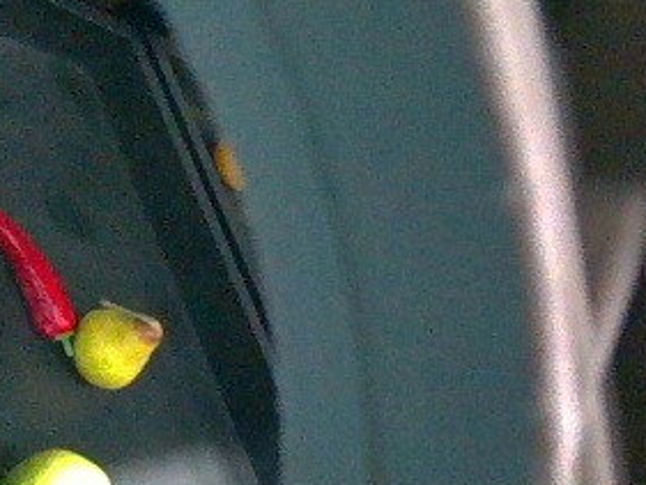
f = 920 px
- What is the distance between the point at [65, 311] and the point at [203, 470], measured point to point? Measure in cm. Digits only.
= 20.3
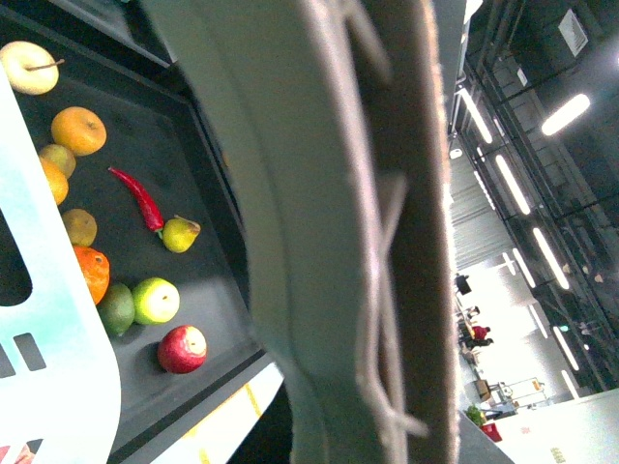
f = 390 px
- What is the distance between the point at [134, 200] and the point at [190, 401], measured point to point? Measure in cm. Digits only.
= 39.5
